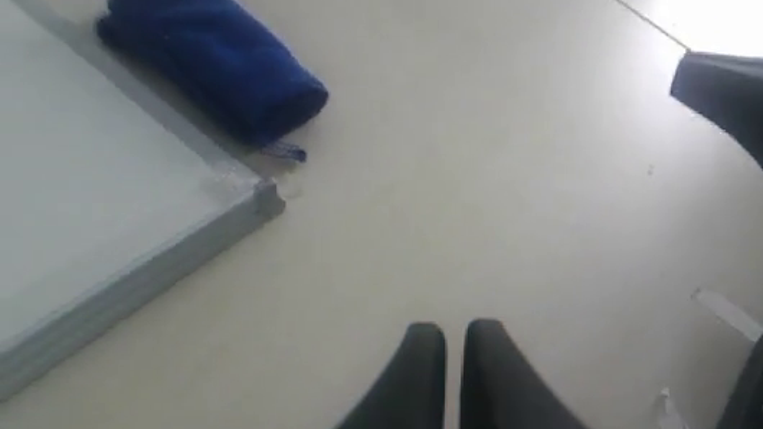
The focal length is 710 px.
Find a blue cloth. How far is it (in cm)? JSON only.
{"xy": [170, 19], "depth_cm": 46.4}
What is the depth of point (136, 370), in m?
0.36
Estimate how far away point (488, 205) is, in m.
0.51
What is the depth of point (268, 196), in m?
0.43
